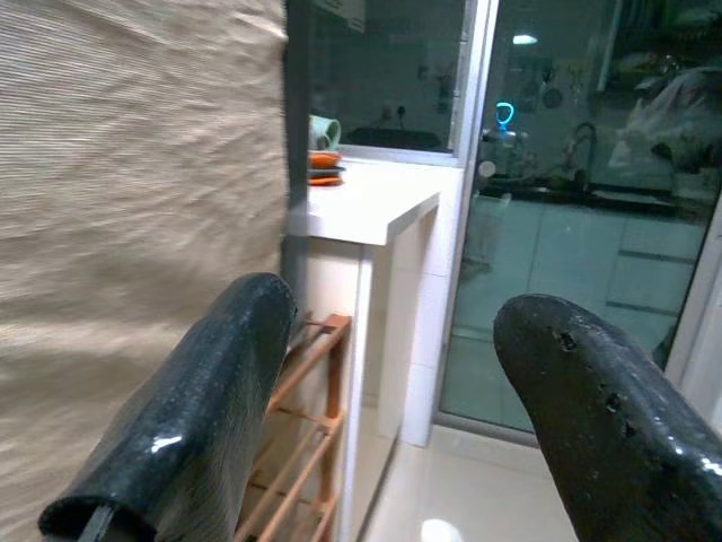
The image puts the spot at <227, 388> at a depth of 2.5 inches.
Seen from the camera, the spot at <433, 290> lies at a depth of 43.1 inches.
The range from the camera to the spot at <299, 431> is 27.0 inches.
Behind the spot at <573, 379>, at a greater camera distance, sits the spot at <228, 150>, by 11.1 inches.
Relative to the camera, the spot at <87, 175> sits at a depth of 9.6 inches.
